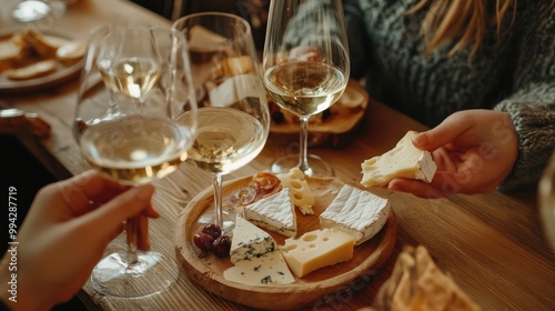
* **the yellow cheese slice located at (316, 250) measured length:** 0.074 m.
